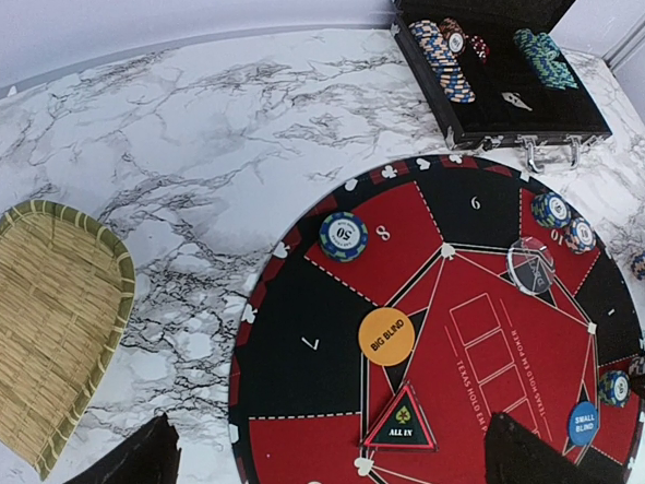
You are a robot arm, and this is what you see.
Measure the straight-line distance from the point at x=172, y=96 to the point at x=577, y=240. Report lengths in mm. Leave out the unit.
470
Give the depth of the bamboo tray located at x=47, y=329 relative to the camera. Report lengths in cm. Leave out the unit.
24.8
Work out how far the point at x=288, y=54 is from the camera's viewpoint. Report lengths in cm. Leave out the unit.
39.4
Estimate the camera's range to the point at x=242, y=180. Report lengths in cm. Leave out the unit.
32.8
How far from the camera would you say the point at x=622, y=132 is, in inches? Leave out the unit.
18.7
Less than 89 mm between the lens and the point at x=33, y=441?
No.
